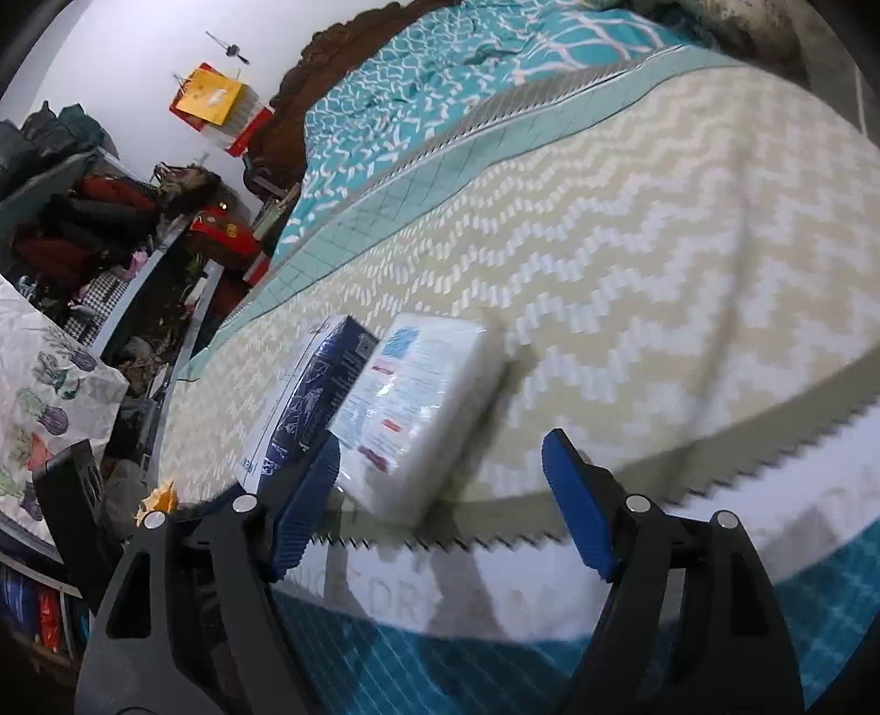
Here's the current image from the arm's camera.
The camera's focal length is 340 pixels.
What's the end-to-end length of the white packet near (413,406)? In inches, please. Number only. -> 3.6
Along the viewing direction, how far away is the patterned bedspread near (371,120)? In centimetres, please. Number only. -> 94.7
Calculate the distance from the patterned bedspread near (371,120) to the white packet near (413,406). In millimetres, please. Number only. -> 1173
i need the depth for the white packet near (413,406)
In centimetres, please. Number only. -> 13.6
